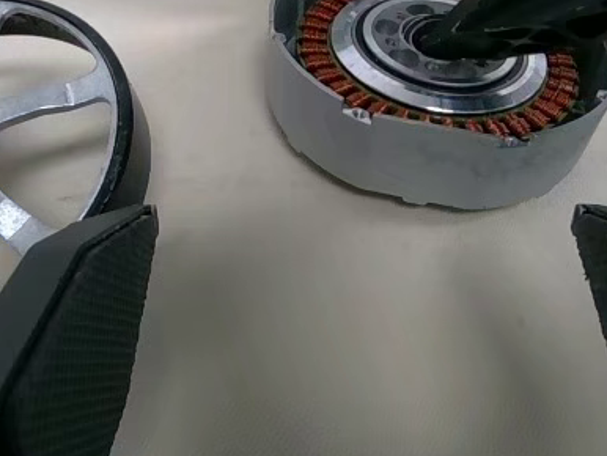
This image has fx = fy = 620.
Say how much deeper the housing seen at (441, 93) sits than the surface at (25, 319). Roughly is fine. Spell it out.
eight centimetres
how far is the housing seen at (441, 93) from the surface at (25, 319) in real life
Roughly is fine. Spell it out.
eleven centimetres
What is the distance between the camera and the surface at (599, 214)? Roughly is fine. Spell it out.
ten centimetres
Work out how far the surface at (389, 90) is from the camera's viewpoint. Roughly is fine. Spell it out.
fifteen centimetres
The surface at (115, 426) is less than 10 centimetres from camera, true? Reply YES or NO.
YES
